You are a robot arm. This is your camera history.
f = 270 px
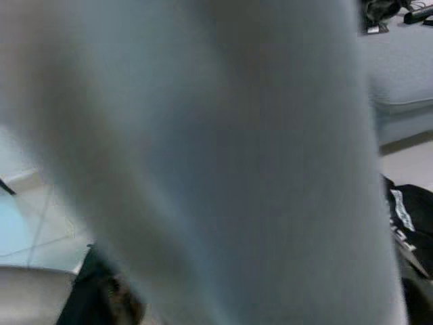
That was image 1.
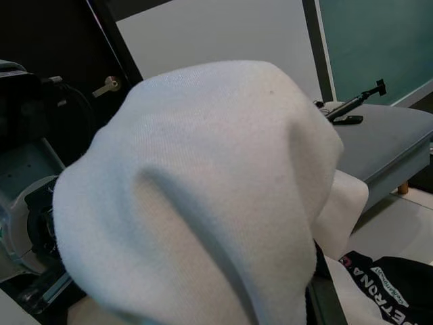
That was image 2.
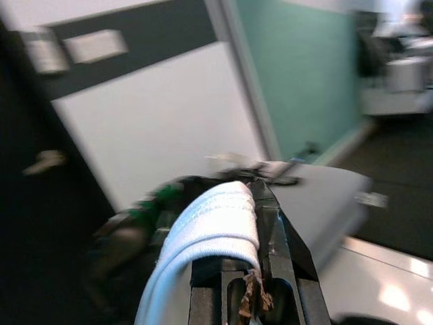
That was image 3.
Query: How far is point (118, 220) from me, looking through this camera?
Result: Point (118, 220) is at a depth of 69.1cm.
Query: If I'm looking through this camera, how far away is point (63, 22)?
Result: Point (63, 22) is at a depth of 88.0cm.
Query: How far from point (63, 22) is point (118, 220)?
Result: The distance separating point (118, 220) and point (63, 22) is roughly 67.2cm.
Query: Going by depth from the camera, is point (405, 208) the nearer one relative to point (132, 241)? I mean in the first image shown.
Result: nope
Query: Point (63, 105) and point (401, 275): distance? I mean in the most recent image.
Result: The actual distance between point (63, 105) and point (401, 275) is close to 130.8cm.
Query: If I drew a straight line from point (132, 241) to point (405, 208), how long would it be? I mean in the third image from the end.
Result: The actual distance between point (132, 241) and point (405, 208) is close to 87.9cm.
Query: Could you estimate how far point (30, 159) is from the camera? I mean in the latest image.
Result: Point (30, 159) appears at a camera distance of 93.5cm.
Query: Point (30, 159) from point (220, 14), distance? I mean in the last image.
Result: As the crow flies, point (30, 159) to point (220, 14) is 94.0cm.
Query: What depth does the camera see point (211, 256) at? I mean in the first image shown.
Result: Point (211, 256) has a depth from the camera of 10.5cm.
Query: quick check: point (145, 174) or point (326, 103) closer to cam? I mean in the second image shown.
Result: Between point (145, 174) and point (326, 103), the lens is nearest to point (145, 174).
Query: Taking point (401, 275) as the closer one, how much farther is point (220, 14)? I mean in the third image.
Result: The extra depth of point (220, 14) over point (401, 275) is 21.8cm.
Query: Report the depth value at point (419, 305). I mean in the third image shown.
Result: The scene depth at point (419, 305) is 86.7cm.
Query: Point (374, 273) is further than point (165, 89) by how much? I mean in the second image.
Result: The range offset of point (374, 273) beyond point (165, 89) is 73.6cm.
